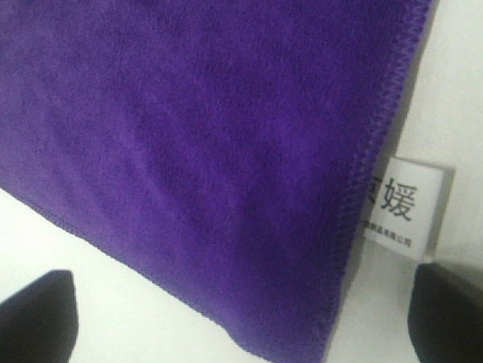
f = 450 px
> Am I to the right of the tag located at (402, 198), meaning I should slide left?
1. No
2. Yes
1.
